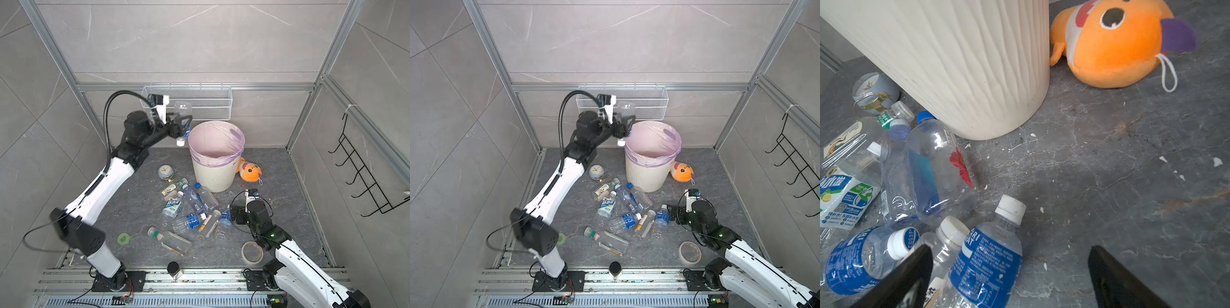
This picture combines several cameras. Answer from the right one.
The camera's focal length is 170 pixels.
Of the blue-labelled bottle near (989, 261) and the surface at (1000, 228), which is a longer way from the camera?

The surface at (1000, 228).

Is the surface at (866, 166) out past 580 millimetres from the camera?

No.

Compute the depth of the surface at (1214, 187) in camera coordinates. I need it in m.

About 0.195 metres.

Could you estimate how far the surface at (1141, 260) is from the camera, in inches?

About 7.1 inches.

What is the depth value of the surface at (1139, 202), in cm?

About 20.1 centimetres.

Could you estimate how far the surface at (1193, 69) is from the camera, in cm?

About 25.7 centimetres.

